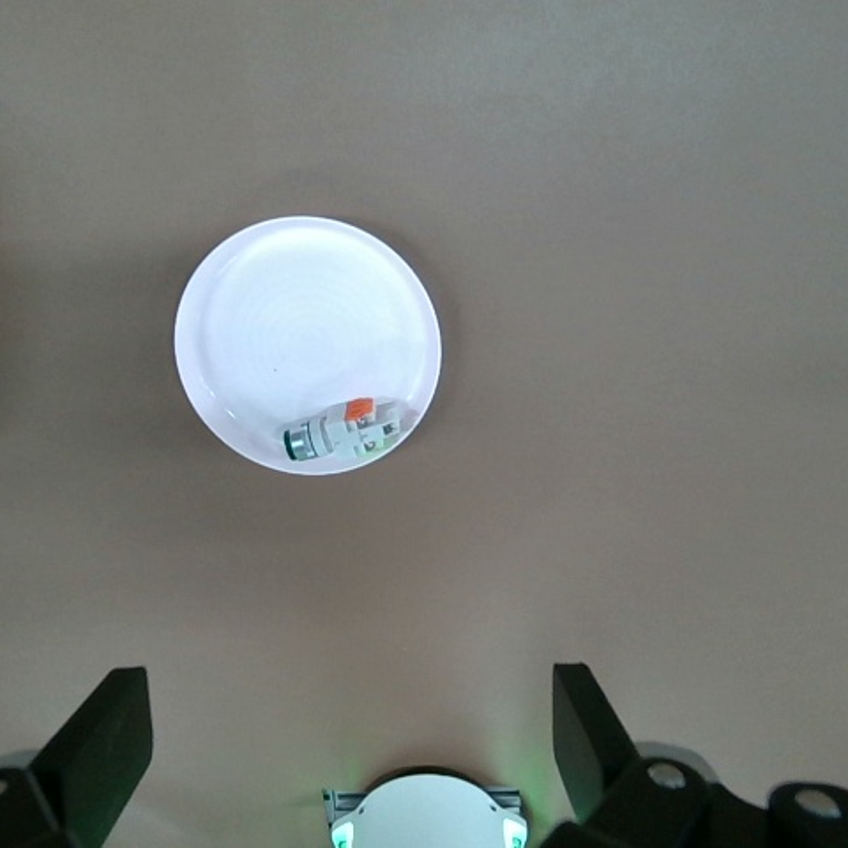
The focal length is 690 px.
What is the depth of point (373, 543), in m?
0.549
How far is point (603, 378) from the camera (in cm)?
49.2
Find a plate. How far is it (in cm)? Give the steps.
Position in the image: (304, 318)
Edge pixels: (175, 346), (440, 346)
Size in the image = 440 - 175 = 265 px
True size ≈ 18.3 cm
Distance = focal length × true size / size in the image = 690 × 18.3 / 265 = 47.6 cm
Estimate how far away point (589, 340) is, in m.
0.482
